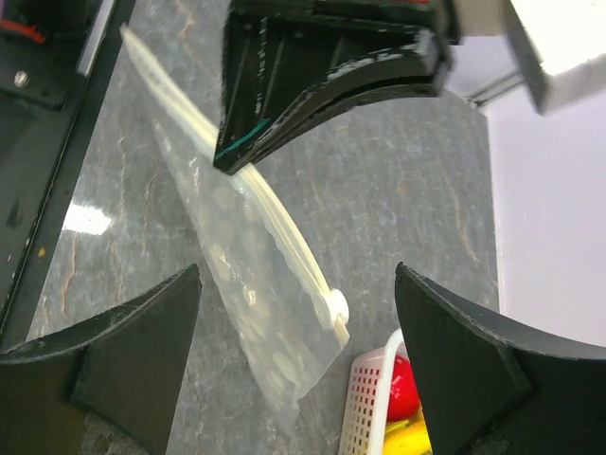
- gripper lateral delta to the red fruit at pixel (402, 389) (m; count right as positive): 0.116
- fingers to the red fruit at pixel (402, 389) forward along the approach axis (m): 0.049
